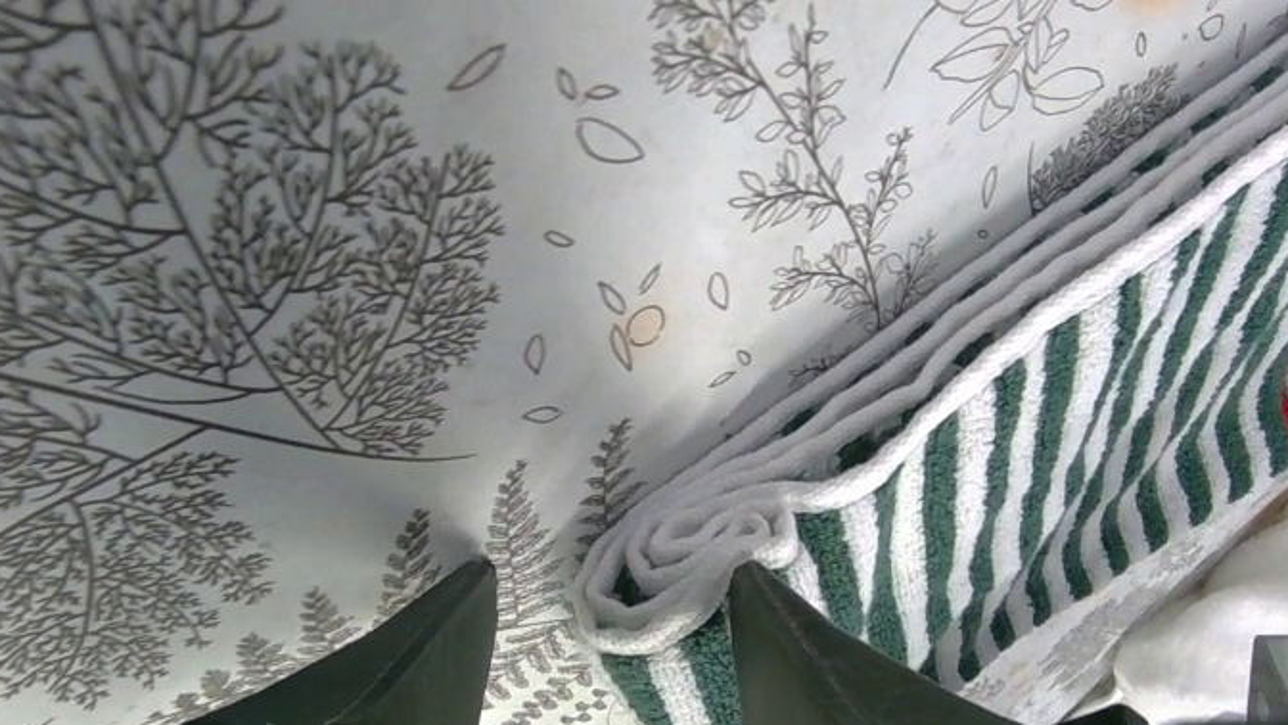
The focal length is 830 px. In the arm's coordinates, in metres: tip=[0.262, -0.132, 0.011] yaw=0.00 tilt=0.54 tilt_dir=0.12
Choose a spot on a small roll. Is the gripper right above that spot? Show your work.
Small roll: pixel (692, 547)
Spot straight below the gripper: (576, 531)
Gap right in the picture ≈ 0.017 m
Gap up in the picture ≈ 0.001 m
Picture right, in the arm's axes = (cos(yaw), sin(yaw)) = (cos(0.00), sin(0.00)) = (1.000, 0.000)
Picture up, in the arm's axes = (-sin(yaw), cos(yaw)) = (0.000, 1.000)
Move = gap right × picture right + gap up × picture up = 0.017 × (1.000, 0.000) + 0.001 × (0.000, 1.000) = (0.017, 0.001) m
Goal = tip + move = (0.262, -0.132) + (0.017, 0.001) = (0.279, -0.131) m
Length of the move = √(0.017² + 0.001²) = 0.017 m
Lined up (within 0.02 m)? 0.017 < 0.02, so yes
